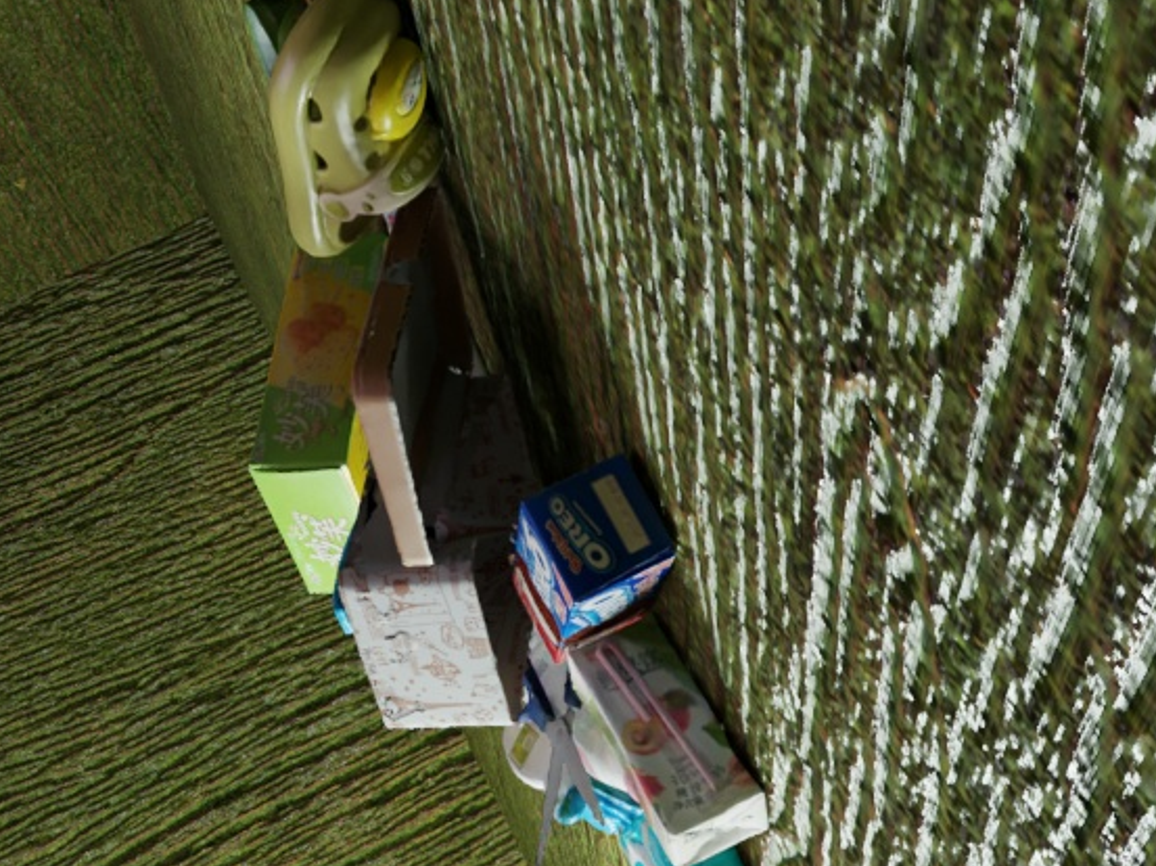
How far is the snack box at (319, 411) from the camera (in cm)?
134.7
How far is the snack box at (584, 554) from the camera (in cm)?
95.9
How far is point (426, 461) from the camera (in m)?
1.013
